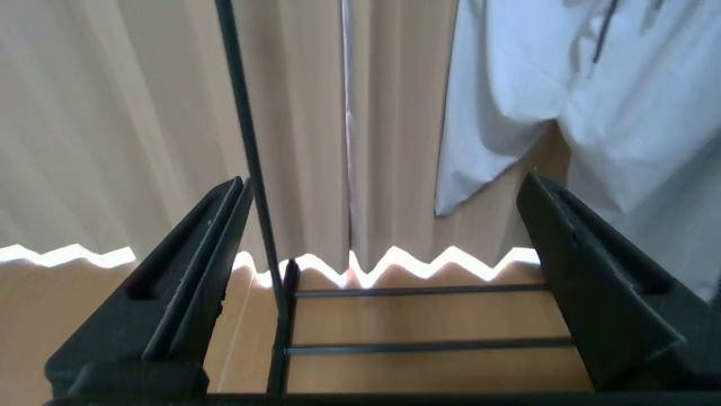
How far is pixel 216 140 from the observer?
2.816 feet

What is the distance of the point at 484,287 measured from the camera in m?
1.00

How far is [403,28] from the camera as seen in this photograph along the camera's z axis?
0.72m

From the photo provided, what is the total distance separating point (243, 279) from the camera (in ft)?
3.44

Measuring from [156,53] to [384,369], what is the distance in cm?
81.3

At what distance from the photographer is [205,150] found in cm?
85.9

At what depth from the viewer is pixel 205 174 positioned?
89.3 cm

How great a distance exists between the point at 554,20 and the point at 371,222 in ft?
1.89

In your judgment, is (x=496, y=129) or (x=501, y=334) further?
(x=501, y=334)

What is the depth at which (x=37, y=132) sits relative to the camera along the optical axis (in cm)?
82.6

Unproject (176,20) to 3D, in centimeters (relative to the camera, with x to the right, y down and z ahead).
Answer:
(-34.0, -33.2, 68.8)

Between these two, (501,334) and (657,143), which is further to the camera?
(501,334)

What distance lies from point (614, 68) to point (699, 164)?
16.8cm

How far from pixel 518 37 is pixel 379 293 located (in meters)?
0.68

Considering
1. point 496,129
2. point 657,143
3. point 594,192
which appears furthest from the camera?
point 496,129

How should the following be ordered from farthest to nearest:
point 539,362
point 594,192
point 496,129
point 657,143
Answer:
point 539,362
point 496,129
point 594,192
point 657,143

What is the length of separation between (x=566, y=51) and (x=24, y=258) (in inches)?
58.36

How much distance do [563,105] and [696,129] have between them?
0.16 meters

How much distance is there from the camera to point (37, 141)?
0.84 metres

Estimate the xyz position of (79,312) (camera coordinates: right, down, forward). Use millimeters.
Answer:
(-751, 306, 987)

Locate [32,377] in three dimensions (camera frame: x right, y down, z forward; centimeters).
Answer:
(-76.0, 41.5, 85.5)

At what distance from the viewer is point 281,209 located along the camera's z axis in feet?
3.17

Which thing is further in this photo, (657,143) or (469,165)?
(469,165)
